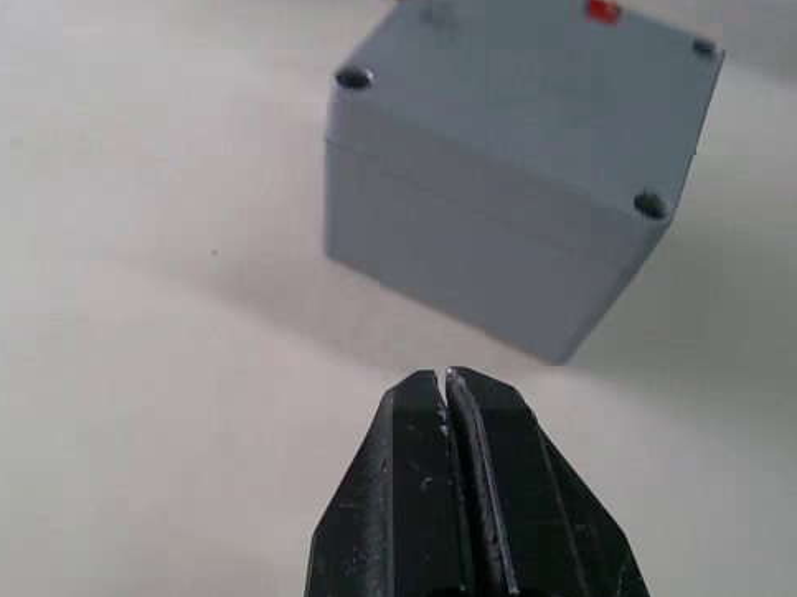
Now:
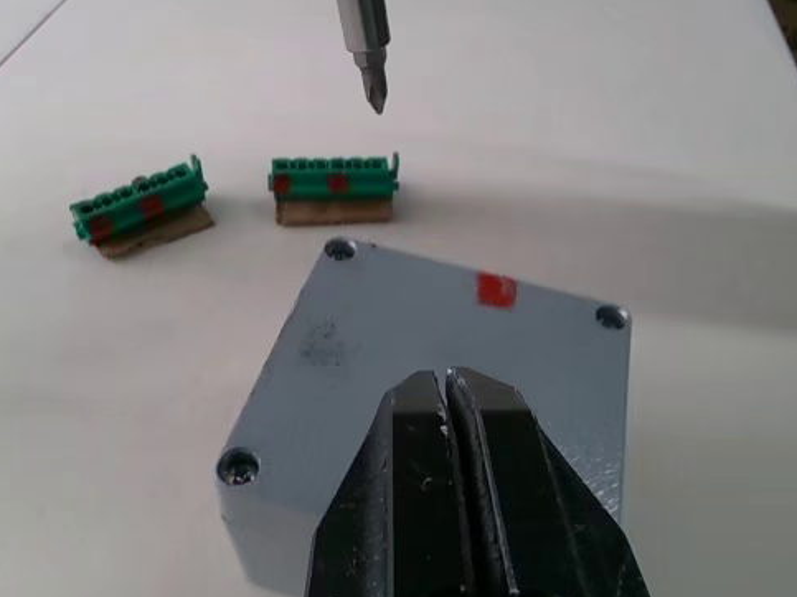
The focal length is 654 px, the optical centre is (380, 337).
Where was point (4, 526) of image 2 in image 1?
[116, 172]
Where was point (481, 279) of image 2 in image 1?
[589, 1]
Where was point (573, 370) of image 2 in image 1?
[663, 80]
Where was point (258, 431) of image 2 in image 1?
[376, 60]
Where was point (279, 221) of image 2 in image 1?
out of view
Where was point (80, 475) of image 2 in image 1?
[186, 147]
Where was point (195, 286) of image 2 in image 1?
[305, 26]
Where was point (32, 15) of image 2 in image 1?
out of view
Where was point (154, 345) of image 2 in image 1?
[262, 64]
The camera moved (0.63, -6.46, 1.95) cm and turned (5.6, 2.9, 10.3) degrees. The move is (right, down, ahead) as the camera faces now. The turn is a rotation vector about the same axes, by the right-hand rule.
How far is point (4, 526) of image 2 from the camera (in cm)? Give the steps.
In image 1: (116, 172)
Lens distortion: small
Without the rotation = (116, 172) rotated by (-5.6, -2.9, -10.3) degrees = (62, 288)
Shift in y = 288 - 526 = -238 px
Pixels from centre = 288 - 337 = -49 px
Depth = (focal length * move down - pixels from centre * move ahead) / shift = (654 * (-6.46) - (-49) * 1.95) / (-238) = (-4224.84 - (-95.55)) / (-238) = -4129.29 / (-238) = 17.3 cm
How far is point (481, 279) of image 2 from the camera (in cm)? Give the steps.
In image 1: (589, 1)
Lens distortion: small
Without the rotation = (589, 1) rotated by (-5.6, -2.9, -10.3) degrees = (491, 55)
Shift in y = 55 - 279 = -224 px
Pixels from centre = 55 - 337 = -282 px
Depth = (focal length * move down - pixels from centre * move ahead) / shift = (654 * (-6.46) - (-282) * 1.95) / (-224) = (-4224.84 - (-549.9)) / (-224) = -3674.94 / (-224) = 16.4 cm
